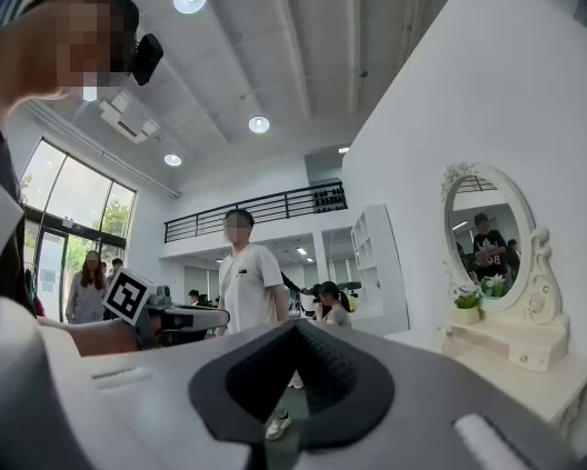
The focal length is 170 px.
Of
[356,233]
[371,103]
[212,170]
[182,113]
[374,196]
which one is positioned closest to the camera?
[374,196]

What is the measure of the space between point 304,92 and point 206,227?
4.906 m

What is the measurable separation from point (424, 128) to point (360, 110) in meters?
5.273

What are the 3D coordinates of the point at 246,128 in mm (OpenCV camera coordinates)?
(-1486, -3347, 4676)

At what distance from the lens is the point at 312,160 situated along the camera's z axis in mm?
5100

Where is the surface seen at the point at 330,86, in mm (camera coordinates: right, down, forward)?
(1044, -4272, 3833)

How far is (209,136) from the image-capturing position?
460.1 cm

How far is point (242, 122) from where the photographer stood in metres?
4.483

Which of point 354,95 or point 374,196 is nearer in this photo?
point 374,196

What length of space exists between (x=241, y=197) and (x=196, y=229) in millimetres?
1835

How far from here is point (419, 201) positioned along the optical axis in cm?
104.2

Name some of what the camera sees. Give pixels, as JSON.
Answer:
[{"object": "dressing table", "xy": [520, 366]}]

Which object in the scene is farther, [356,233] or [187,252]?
[187,252]

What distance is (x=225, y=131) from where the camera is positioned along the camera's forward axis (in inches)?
182.85

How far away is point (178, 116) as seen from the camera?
3.648m

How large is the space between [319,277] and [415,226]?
2815 mm

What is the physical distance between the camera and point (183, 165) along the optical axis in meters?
5.377

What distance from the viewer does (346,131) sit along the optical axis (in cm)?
467.1
